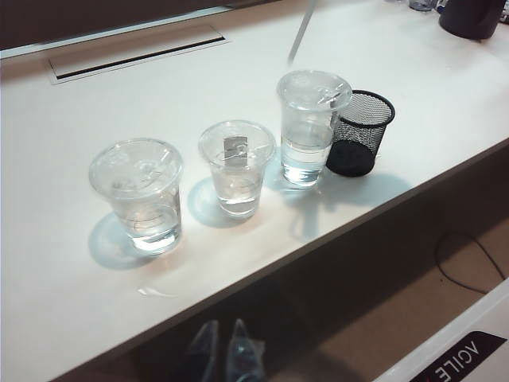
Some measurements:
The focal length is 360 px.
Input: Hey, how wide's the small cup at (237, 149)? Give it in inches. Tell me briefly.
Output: The small cup at (237, 149) has a width of 3.0 inches.
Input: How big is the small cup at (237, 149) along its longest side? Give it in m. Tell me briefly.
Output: The length of the small cup at (237, 149) is about 0.116 metres.
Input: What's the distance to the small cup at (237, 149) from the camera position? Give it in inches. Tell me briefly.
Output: The depth of the small cup at (237, 149) is 17.8 inches.
